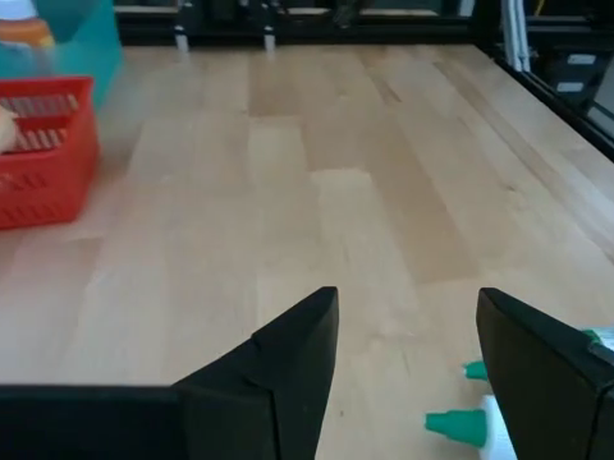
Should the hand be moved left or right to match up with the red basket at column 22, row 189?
Going by the photo, left.
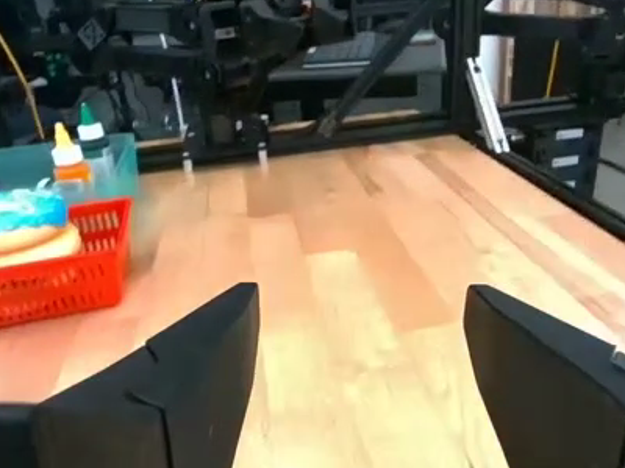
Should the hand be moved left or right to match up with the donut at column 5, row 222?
Going by the photo, left.
